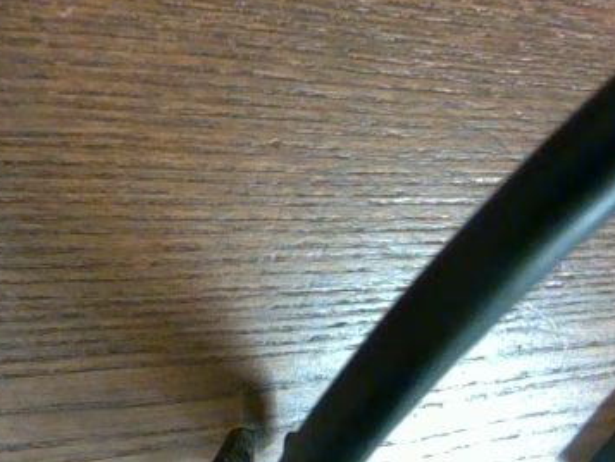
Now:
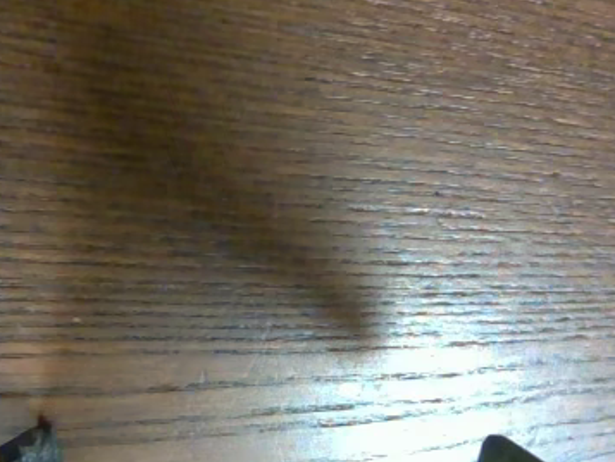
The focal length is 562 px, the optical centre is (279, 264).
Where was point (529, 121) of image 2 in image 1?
[225, 76]
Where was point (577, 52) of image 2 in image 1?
out of view
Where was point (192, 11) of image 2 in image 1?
out of view
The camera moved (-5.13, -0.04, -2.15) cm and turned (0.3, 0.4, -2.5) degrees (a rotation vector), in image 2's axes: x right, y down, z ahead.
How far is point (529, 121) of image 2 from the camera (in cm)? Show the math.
In image 1: (225, 76)
Lens distortion: small
Without the rotation = (225, 76) rotated by (-0.3, -0.4, 2.5) degrees = (229, 77)
Disparity in x = 229 - 529 = -300 px
Pixels from centre = 229 - 279 = -50 px
Depth = (focal length * move right - pixels from centre * move ahead) / disparity = (562 * (-5.13) - (-50) * (-2.15)) / (-300) = (-2883.06 - 107.5) / (-300) = -2990.56 / (-300) = 10.0 cm
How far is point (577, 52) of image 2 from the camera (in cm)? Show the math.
In image 1: out of view, so can't triangulate
Depth ~ 9.6 cm
